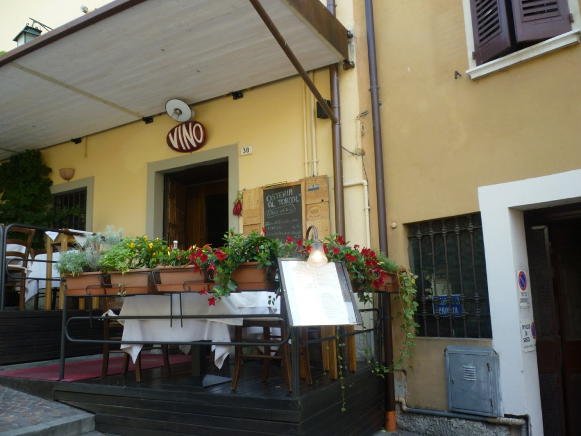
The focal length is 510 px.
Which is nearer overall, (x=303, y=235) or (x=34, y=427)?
(x=34, y=427)

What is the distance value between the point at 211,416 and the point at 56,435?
128 cm

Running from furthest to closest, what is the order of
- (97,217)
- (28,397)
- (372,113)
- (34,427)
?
1. (97,217)
2. (372,113)
3. (28,397)
4. (34,427)

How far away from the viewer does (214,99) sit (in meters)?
7.05

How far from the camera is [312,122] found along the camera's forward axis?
6070 mm

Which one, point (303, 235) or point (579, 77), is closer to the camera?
point (579, 77)

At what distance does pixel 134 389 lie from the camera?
4.12m

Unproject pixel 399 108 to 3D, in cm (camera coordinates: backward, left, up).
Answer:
(-551, -119, 119)

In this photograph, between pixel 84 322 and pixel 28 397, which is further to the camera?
pixel 84 322

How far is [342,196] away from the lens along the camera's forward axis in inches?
223

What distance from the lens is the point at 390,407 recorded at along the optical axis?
5027 millimetres

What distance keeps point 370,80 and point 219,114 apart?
226cm

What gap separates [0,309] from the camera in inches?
209

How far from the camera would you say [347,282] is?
3.94 m

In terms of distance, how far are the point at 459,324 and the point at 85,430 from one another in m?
3.50

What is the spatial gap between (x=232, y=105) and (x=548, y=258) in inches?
169

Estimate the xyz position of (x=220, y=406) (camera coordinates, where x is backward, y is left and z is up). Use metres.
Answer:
(-3.70, 0.51, -1.37)

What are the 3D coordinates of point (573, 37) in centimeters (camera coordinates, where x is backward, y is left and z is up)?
(-437, -244, 155)

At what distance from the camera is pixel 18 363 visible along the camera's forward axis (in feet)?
17.6

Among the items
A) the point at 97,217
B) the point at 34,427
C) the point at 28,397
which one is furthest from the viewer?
the point at 97,217

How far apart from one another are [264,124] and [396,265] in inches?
105

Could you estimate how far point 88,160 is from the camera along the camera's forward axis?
828 cm

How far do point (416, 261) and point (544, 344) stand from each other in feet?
4.90
